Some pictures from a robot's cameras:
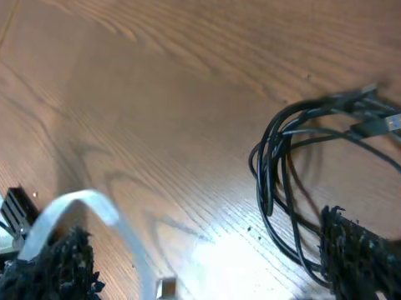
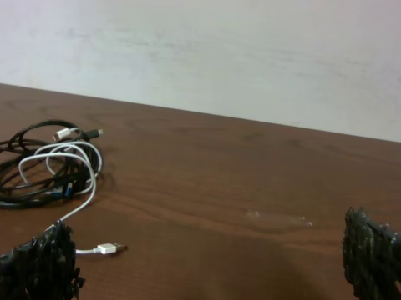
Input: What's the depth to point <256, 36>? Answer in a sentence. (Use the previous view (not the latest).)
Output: It's 13 inches away.
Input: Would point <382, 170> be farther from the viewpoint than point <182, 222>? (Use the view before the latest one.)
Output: No
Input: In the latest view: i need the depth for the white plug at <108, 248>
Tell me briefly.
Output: Approximately 11 inches.
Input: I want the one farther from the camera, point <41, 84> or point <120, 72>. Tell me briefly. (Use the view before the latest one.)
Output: Probably point <41, 84>.
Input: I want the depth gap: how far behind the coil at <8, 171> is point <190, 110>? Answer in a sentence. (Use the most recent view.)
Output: My estimate is 9 inches.
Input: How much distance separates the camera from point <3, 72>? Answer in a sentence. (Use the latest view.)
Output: Point <3, 72> sits about 27 inches away.
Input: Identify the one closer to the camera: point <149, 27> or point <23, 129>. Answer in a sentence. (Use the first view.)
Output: Point <149, 27> is closer.
